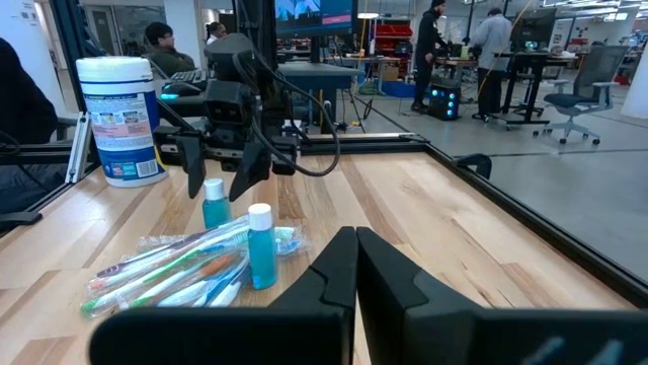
**What's the vertical direction in the image for the gripper to retreat from the small teal bottle at x=261, y=243?**
up

**Tell me if the gripper is on the right or left side of the white cap at x=259, y=211 as shown in the photo.**
right

**On which side of the gripper's jaws does the small teal bottle at x=261, y=243 appear in the photo, left or right?**
left

